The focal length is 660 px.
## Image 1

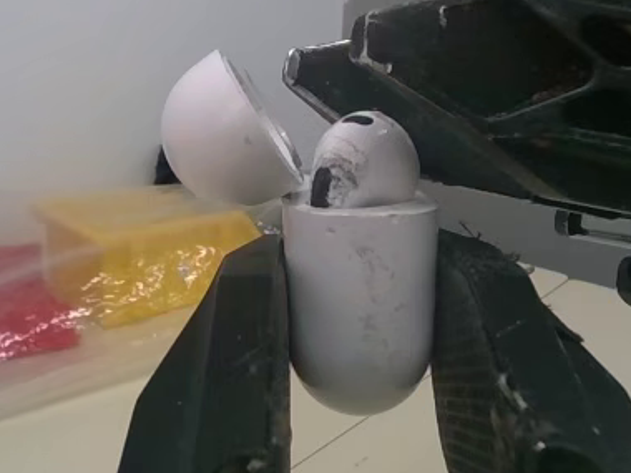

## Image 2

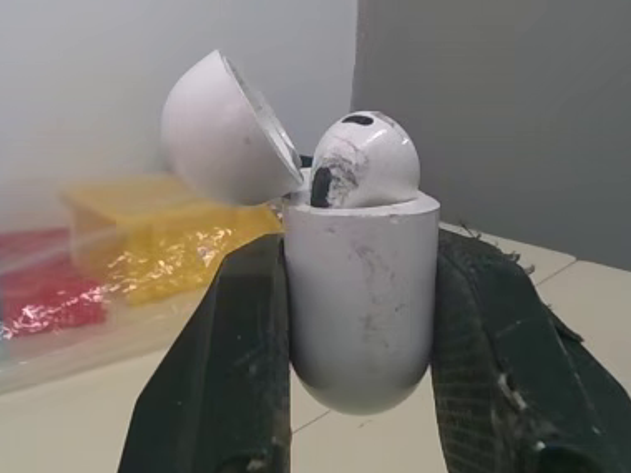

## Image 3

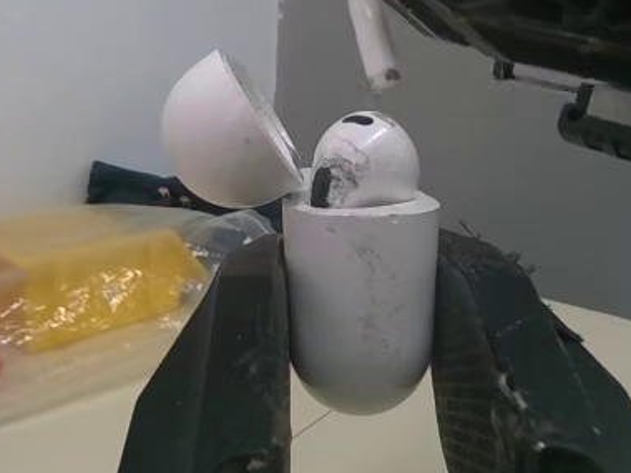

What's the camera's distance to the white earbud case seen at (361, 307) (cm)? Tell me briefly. 8.1 centimeters, roughly.
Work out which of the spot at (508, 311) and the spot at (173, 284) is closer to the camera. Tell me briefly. I'd say the spot at (508, 311).
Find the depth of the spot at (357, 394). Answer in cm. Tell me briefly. It's 8.5 centimeters away.
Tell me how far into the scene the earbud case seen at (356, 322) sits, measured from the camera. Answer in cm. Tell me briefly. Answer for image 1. I'd say 7.9 centimeters.
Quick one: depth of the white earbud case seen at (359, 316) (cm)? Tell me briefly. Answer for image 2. 8.0 centimeters, roughly.
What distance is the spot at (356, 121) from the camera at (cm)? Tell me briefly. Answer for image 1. It's 8.0 centimeters away.
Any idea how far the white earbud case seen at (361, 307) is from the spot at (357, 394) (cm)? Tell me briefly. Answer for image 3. Estimated: 1.2 centimeters.
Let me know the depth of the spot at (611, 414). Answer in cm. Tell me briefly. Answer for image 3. Approximately 6.3 centimeters.
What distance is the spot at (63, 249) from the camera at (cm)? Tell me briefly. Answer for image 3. Maybe 45.9 centimeters.
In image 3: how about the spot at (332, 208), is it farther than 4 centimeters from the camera Yep.
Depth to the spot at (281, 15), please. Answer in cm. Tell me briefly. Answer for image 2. That's 80.7 centimeters.
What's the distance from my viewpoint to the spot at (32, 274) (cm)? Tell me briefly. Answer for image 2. Roughly 45.0 centimeters from the viewpoint.
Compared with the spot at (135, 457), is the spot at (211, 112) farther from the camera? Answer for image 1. Yep.
